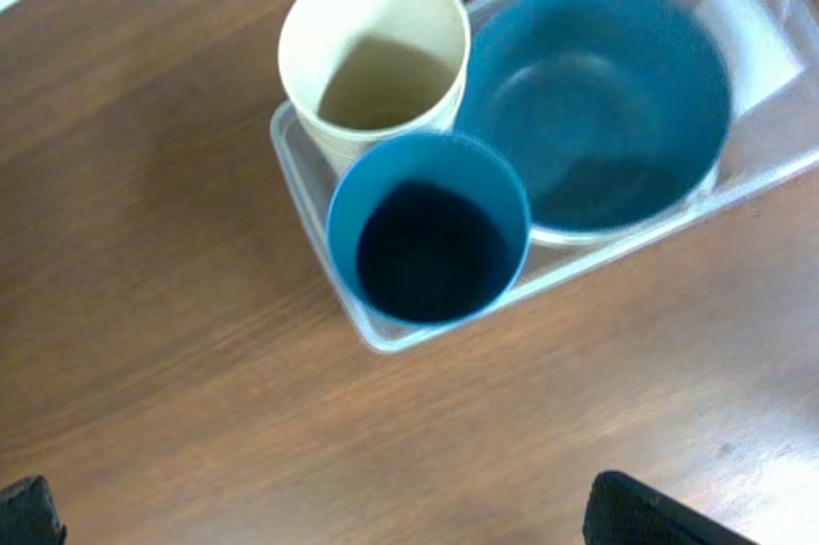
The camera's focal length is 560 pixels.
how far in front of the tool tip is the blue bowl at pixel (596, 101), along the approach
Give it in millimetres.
364 mm.

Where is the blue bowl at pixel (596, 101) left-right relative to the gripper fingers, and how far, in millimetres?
Right by 198 mm.

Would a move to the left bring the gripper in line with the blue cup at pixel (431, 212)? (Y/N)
N.

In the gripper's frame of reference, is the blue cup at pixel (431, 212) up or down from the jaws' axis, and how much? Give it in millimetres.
Down by 34 mm.

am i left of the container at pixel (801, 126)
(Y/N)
Y.

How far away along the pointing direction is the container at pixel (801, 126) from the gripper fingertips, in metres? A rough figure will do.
0.30 m.

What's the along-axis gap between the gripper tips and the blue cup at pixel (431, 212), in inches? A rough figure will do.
12 in.

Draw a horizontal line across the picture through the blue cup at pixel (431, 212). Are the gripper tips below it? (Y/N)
Y.

